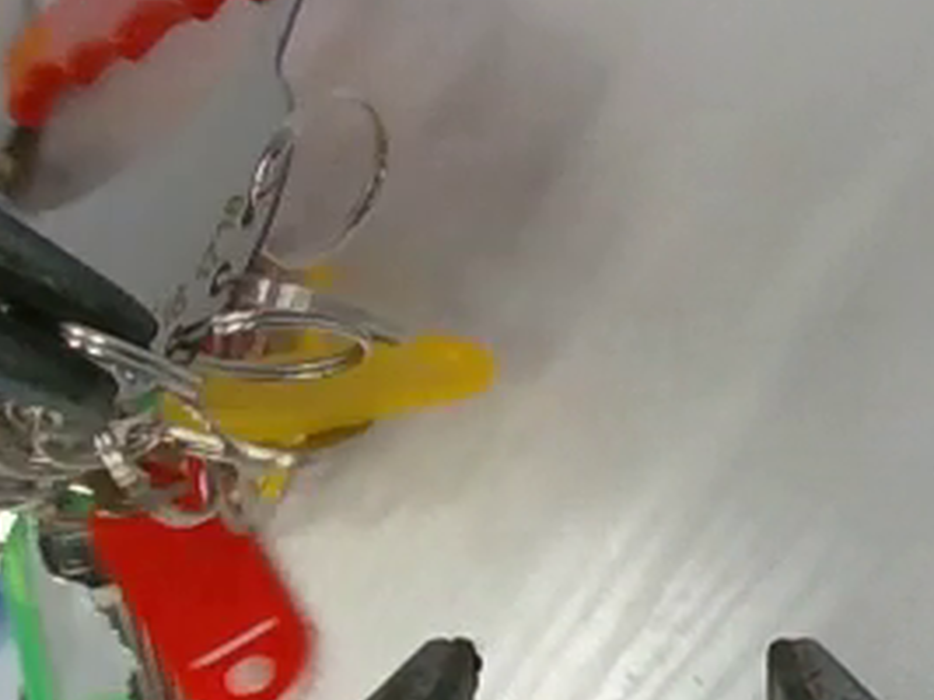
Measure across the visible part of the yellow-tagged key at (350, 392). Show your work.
True size ≈ 4.2 cm
Endpoints: (209, 412), (490, 373)
Size in pixels = sqrt((490 - 209)^2 + (412 - 373)^2) = 284 px
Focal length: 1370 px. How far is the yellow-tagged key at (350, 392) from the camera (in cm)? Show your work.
Depth = focal length * true size / size in pixels = 1370 * 4.2 / 284 = 20.3 cm
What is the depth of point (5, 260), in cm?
13.3
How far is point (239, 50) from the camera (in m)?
0.169
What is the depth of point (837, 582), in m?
0.190
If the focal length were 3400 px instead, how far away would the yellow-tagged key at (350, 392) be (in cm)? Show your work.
Depth = focal length * true size / size in pixels = 3400 * 4.2 / 284 = 50.3 cm
